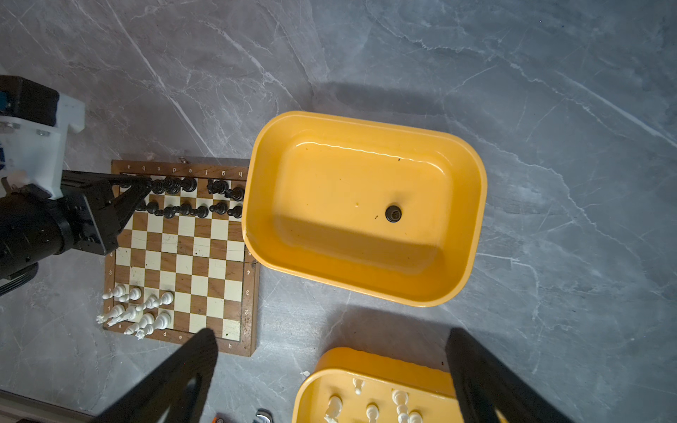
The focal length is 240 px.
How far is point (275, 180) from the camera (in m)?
0.316
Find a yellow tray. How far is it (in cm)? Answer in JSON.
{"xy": [332, 168], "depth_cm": 31.3}
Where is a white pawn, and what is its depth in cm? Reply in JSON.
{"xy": [118, 309], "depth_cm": 34.5}
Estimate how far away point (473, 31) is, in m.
0.289
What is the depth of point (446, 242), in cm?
28.4
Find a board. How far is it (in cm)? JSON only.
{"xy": [189, 256], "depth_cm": 33.4}
